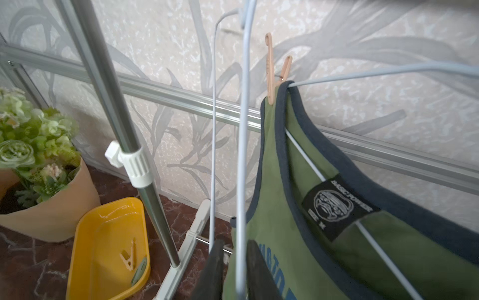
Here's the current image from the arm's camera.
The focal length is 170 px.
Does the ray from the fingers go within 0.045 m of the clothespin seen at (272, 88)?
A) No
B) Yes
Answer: A
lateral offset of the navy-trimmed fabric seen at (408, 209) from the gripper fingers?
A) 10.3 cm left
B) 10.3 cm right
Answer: B
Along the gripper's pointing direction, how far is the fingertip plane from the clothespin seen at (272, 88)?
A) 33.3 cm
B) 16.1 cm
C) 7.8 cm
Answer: B
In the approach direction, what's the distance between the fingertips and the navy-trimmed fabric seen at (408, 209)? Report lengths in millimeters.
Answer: 13 mm
